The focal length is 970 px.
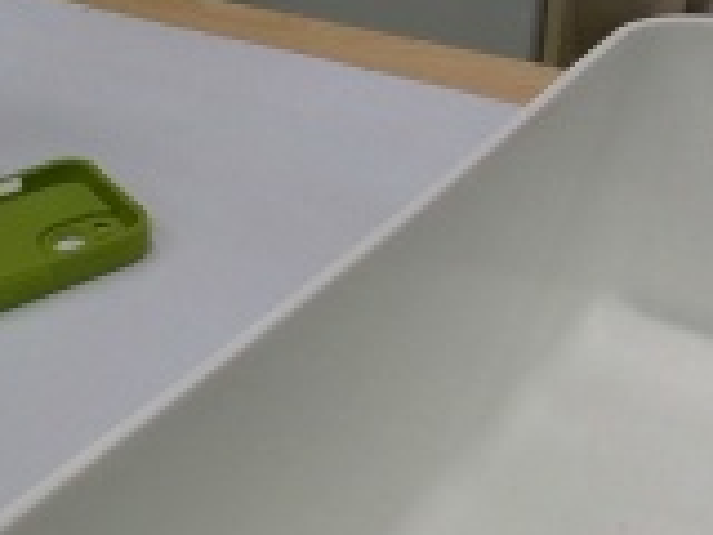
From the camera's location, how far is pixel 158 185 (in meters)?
0.405

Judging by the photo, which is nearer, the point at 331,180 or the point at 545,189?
the point at 545,189

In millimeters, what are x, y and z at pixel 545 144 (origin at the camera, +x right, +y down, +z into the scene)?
(45, -30, 251)

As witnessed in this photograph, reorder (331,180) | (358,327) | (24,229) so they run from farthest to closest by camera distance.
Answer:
(331,180) > (24,229) > (358,327)

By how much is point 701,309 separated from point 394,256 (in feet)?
0.496

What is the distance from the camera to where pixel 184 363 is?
0.999ft

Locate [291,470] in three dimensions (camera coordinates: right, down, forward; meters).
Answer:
(-0.013, 0.040, 0.191)

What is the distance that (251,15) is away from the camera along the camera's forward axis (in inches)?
25.12

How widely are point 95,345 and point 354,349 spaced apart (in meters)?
0.143

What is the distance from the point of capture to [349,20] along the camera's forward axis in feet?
5.582

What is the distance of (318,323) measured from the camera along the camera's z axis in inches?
7.09

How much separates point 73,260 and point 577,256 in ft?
0.551

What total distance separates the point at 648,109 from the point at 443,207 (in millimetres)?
109

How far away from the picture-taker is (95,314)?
326 millimetres

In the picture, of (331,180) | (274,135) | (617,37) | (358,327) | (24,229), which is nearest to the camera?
(358,327)

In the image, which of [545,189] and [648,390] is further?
[648,390]

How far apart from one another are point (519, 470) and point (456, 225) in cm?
8.2

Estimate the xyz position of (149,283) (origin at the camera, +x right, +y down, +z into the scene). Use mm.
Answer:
(-75, 6, 342)

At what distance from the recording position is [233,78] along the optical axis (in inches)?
19.80

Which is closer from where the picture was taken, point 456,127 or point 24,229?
point 24,229

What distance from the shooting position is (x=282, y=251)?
0.362m

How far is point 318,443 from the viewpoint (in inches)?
7.72

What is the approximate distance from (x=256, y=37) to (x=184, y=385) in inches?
18.88
